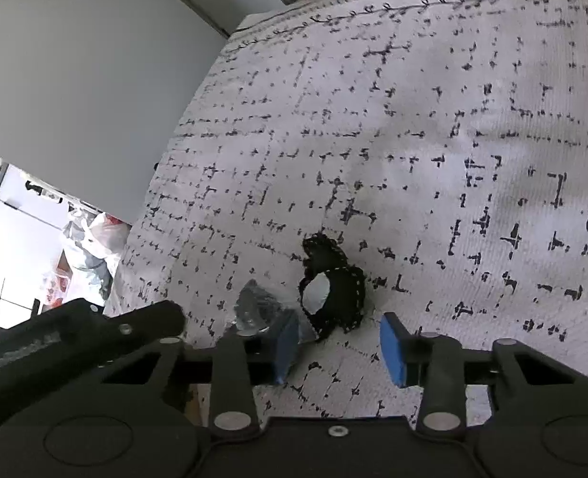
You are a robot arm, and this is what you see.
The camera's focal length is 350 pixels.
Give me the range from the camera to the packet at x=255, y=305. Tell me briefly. 22.1 centimetres.
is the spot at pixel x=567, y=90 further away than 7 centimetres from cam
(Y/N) Y.
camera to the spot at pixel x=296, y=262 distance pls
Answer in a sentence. It's 26.3 centimetres away.
